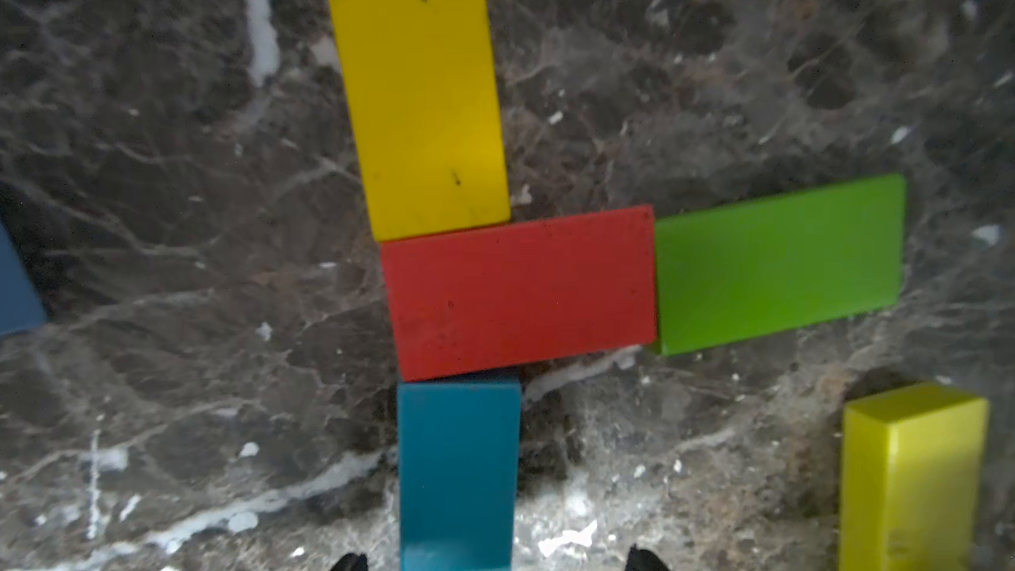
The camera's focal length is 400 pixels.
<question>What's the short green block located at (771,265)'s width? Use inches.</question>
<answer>1.1 inches</answer>
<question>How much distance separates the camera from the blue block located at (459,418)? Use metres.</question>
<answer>0.089 metres</answer>
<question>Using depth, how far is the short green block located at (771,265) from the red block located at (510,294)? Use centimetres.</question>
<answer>6.1 centimetres</answer>
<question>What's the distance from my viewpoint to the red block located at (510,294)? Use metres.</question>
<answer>0.087 metres</answer>
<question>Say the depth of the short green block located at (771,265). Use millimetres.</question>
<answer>91 millimetres</answer>
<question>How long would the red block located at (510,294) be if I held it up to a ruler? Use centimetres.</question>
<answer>5.9 centimetres</answer>
